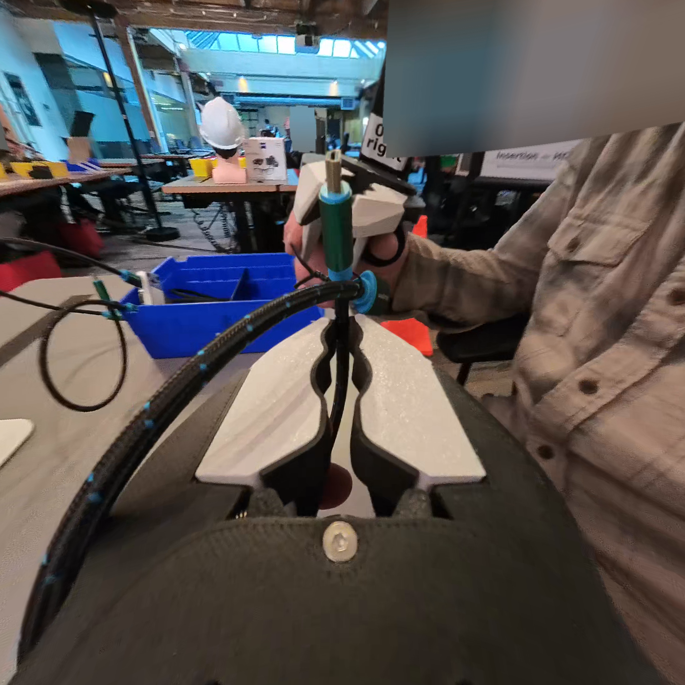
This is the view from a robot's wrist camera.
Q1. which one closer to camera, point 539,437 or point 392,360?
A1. point 392,360

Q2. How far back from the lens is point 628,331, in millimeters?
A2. 221

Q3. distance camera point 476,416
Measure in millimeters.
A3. 77

